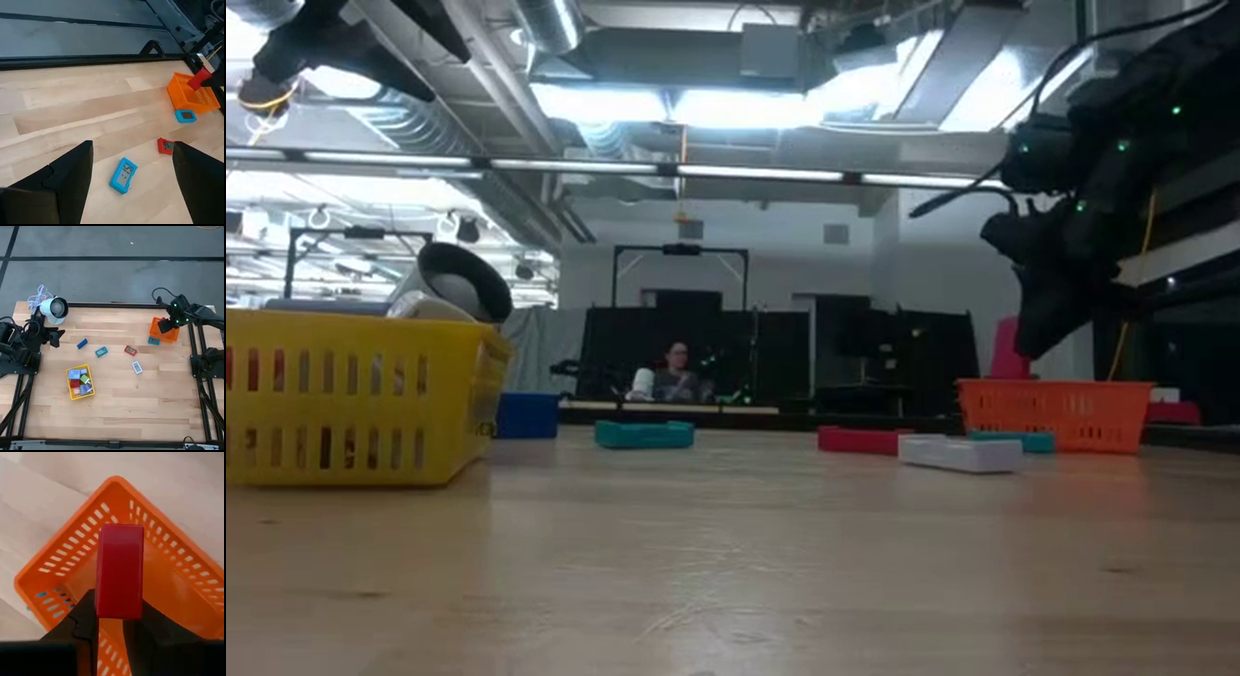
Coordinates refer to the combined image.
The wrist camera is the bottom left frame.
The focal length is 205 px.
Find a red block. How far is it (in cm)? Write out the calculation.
Pixel: (119, 571)
Edges: (118, 618), (121, 524)
Size in the image = √((121 - 118)² + (618 - 524)²) = 94 px
True size ≈ 3.2 cm
Distance from the camera = focal length × true size / size in the image = 205 × 3.2 / 94 = 7.0 cm
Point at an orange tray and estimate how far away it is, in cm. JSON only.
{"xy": [187, 583], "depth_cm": 17.1}
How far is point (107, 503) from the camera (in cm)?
14.7
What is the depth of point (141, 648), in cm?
7.2
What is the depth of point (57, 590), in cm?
18.7
